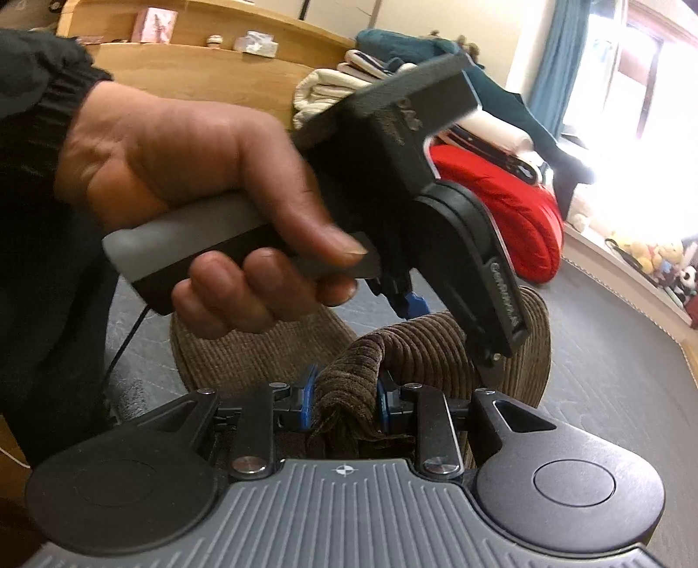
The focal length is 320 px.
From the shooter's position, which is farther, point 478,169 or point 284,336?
point 478,169

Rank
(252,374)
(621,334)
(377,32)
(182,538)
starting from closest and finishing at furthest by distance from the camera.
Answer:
(182,538) < (252,374) < (621,334) < (377,32)

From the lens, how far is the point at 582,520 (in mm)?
34

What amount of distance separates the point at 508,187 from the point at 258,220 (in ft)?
2.944

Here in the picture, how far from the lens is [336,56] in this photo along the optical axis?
116.9cm

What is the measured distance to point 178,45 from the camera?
681 millimetres

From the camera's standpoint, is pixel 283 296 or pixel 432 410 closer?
pixel 432 410

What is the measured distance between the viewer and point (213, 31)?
750 millimetres

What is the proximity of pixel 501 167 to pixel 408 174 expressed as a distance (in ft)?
3.203

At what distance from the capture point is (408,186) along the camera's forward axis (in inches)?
4.13

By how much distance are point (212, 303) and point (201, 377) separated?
23.7 centimetres

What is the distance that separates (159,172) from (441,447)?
0.122m

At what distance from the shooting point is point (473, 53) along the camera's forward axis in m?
1.048

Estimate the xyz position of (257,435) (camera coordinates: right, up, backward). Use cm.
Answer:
(-2.1, -3.2, -6.7)

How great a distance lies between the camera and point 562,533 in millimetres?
33

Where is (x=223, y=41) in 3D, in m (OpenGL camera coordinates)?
(-0.424, 0.859, -0.805)

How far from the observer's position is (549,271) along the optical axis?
819 millimetres

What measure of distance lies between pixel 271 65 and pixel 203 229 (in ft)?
4.026

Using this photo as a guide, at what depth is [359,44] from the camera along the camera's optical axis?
1.129m

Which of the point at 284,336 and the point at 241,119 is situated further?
the point at 284,336

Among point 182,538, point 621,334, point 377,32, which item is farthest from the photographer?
point 377,32

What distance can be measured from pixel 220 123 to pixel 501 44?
155.3 centimetres

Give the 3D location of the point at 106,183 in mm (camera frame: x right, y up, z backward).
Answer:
(-92, 42, -94)
